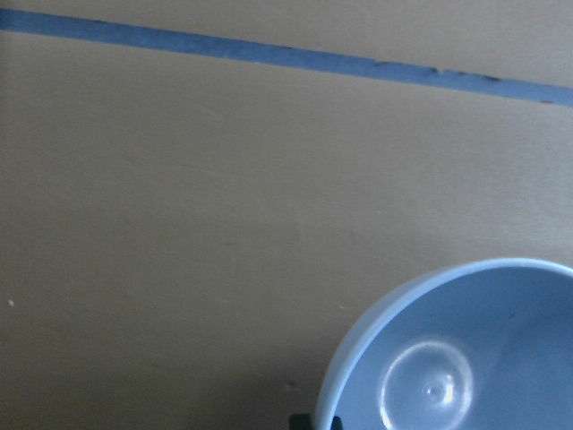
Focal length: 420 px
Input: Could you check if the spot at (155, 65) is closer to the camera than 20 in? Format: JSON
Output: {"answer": true}
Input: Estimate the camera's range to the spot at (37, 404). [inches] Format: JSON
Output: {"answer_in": 7.3}
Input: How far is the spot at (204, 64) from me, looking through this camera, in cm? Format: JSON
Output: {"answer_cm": 19.7}
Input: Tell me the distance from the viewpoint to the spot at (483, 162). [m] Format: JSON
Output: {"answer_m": 0.215}
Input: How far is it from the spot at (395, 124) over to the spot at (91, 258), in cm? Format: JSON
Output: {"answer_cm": 15.8}
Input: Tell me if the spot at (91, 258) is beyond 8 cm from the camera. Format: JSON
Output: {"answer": true}
